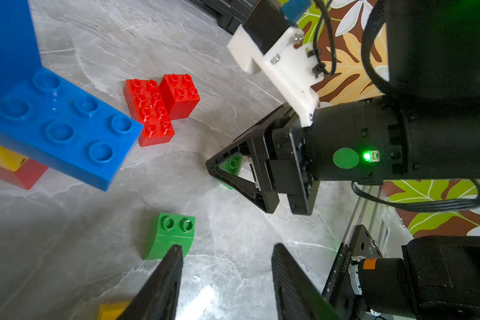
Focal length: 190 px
In a right-to-left scan of the image, is the yellow brick at (112, 308) met after or before the midpoint? After.
To make the lime-green brick at (170, 228) bump the blue brick at (19, 106) by a sideways shove, should the shove go leftward or rightward, as the camera sees it? Leftward.
Shove the blue brick at (19, 106) toward the lime-green brick at (170, 228): does it go right or left in this picture? Right.
If the gripper sweeps from the far right of the camera view to the far left, does it pass the yellow brick at (112, 308) before or after passing its current position? After.
A robot ignoring depth compares the image sizes of the blue brick at (19, 106) and the lime-green brick at (170, 228). Would it overestimate or underestimate the true size of the blue brick at (19, 106) relative to the lime-green brick at (170, 228)? Overestimate.
